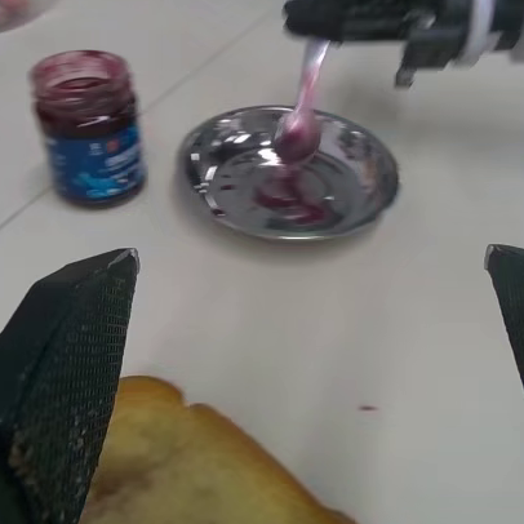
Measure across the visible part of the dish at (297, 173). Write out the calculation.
True size ≈ 13.5 cm
Endpoints: (182, 173), (398, 173)
Size in the image = 398 - 182 = 216 px
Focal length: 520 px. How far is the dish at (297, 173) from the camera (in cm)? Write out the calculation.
Depth = focal length · true size / size in the image = 520 · 13.5 / 216 = 32.5 cm
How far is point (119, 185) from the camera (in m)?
0.313
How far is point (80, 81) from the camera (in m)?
0.288
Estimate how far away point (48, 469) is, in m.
0.064
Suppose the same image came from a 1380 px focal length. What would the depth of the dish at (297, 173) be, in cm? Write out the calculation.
Depth = focal length · true size / size in the image = 1380 · 13.5 / 216 = 86.2 cm
